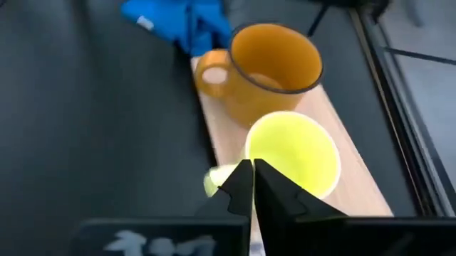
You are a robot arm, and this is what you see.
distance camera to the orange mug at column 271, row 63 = 30.4 centimeters
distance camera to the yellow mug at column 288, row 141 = 24.4 centimeters
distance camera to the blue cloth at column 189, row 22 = 42.3 centimeters
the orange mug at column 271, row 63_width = 12.6 centimeters
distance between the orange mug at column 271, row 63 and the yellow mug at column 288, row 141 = 11.6 centimeters
